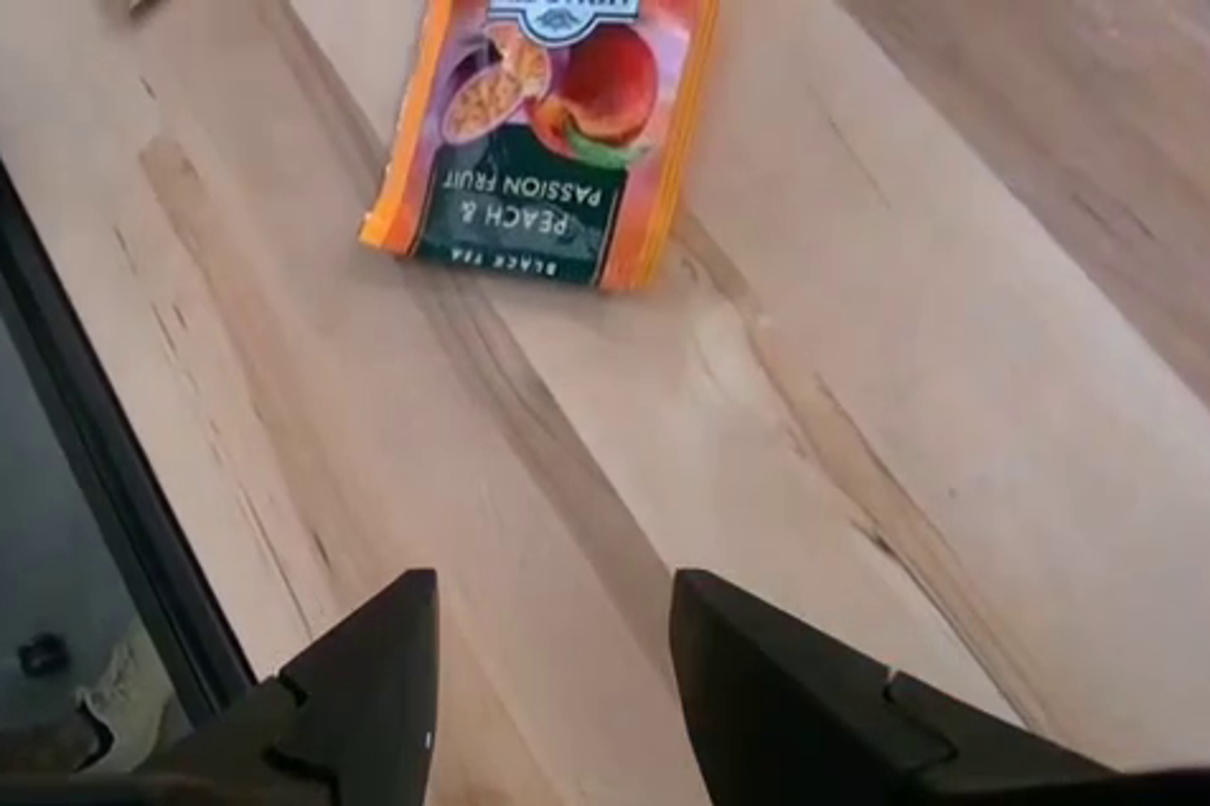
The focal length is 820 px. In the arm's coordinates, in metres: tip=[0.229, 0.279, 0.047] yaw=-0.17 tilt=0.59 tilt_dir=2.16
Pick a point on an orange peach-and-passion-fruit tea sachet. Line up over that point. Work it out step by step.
Orange peach-and-passion-fruit tea sachet: at (545, 125)
Spot straight below the gripper: (664, 566)
Gap right in the picture ~ -0.021 m
Gap up in the picture ~ 0.089 m
Picture right, in the arm's axes = (cos(yaw), sin(yaw)) = (cos(-0.17), sin(-0.17)) = (0.986, -0.169)
Picture up, in the arm's axes = (-sin(yaw), cos(yaw)) = (0.169, 0.986)
Move = gap right * picture right + gap up * picture up = -0.021 * (0.986, -0.169) + 0.089 * (0.169, 0.986) = (-0.006, 0.091) m
New position = tip + move = (0.229, 0.279) + (-0.006, 0.091) = (0.223, 0.370) m
Distance to move = sqrt((-0.006)**2 + 0.091**2) = 0.091 m
Already lined up (within 0.02 m)? 0.091 >= 0.02, so no
